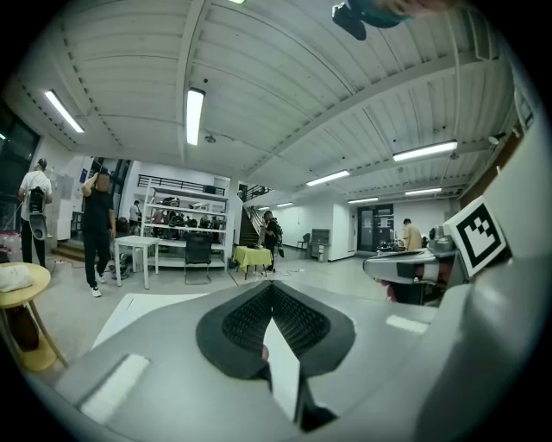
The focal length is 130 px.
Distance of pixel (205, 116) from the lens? 1.71 metres.
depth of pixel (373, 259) 0.16 metres.
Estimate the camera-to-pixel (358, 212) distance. 6.02 metres.
